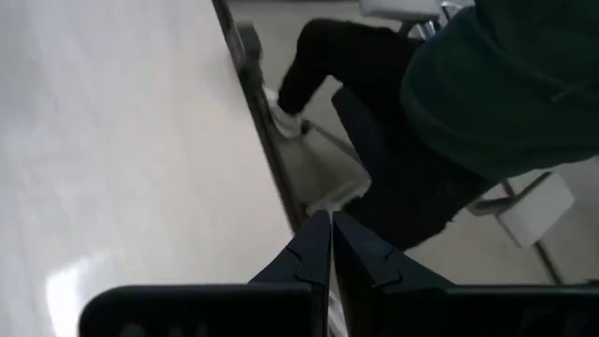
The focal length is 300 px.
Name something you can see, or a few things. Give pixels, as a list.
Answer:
- seated person (468, 111)

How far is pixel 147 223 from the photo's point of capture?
1.080ft

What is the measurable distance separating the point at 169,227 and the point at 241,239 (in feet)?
0.265

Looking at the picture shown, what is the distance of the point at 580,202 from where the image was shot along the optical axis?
143.8cm

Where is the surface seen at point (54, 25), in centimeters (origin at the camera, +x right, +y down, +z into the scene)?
(-30.4, -17.9, 36.9)

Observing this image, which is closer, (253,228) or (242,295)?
(242,295)

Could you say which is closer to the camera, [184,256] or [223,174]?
[184,256]

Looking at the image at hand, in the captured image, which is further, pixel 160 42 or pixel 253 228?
pixel 160 42

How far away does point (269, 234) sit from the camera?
0.372 meters

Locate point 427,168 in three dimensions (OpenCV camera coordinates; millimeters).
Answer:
(187, -5, 453)

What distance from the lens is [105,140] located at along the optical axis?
34.8cm

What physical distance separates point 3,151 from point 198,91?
0.216m

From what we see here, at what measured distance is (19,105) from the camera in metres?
0.330

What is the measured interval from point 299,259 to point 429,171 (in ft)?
1.401

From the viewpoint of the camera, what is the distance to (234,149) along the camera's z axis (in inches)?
15.79

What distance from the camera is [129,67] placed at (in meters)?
0.389

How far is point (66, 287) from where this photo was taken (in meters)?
0.283
